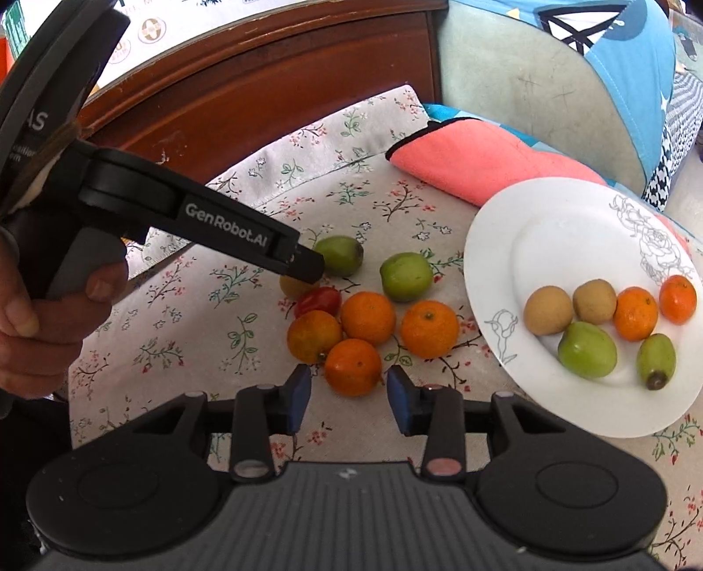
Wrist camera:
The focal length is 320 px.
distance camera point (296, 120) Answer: 32.6 cm
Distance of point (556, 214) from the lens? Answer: 20.9 cm
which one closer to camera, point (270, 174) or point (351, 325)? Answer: point (351, 325)
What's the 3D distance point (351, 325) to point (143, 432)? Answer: 12.8 cm
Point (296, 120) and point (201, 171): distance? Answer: 11.9 cm
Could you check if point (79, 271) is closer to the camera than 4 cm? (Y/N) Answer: N
